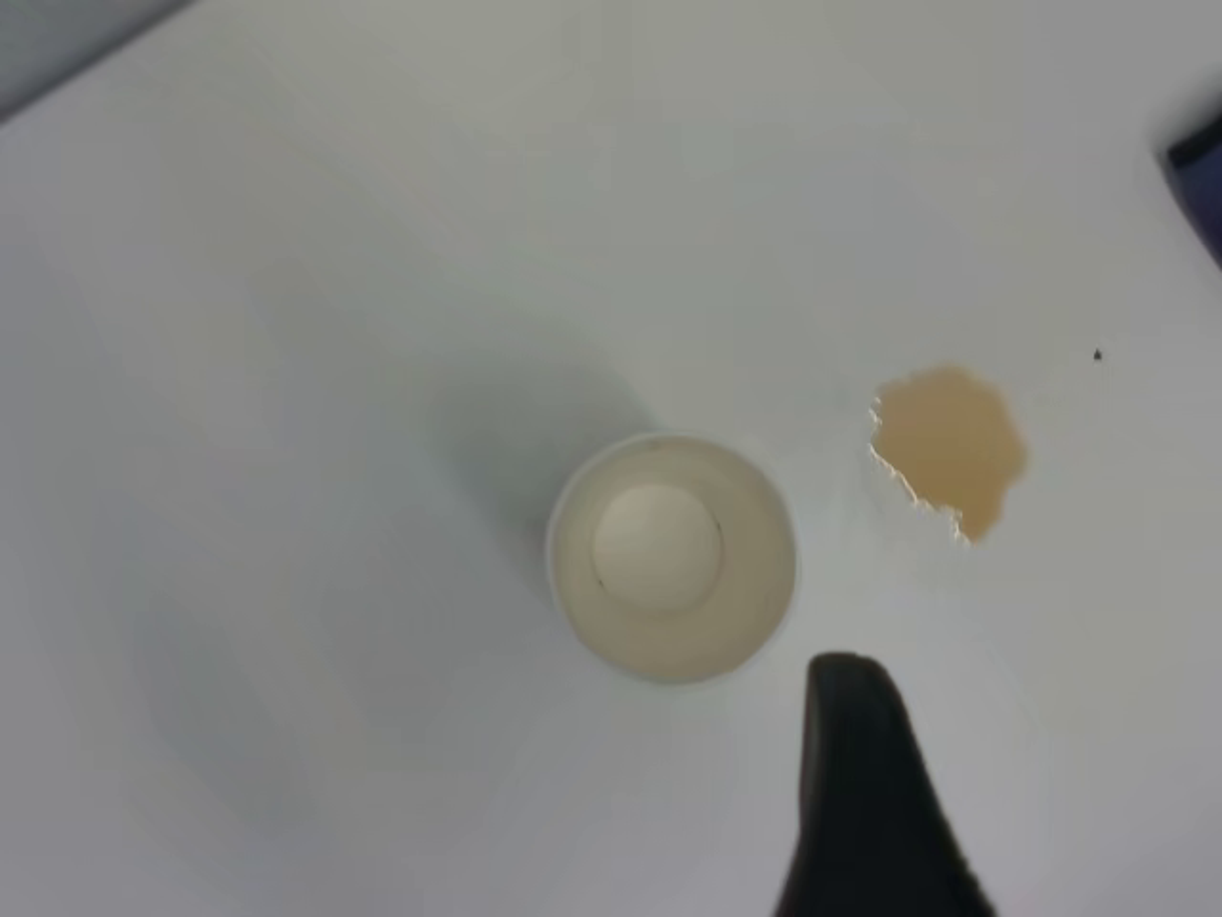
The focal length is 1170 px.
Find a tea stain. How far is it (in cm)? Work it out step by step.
Pixel: (948, 438)
Endpoints: (892, 382), (1005, 494)
Size in pixels = sqrt((1005 - 892)^2 + (494 - 382)^2) = 159 px
True size ≈ 7.0 cm
Distance from the camera = focal length * true size / size in pixels = 1170 * 7.0 / 159 = 51.5 cm
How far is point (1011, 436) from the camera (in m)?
0.517
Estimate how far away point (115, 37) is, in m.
0.510
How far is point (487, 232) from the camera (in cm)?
51.0
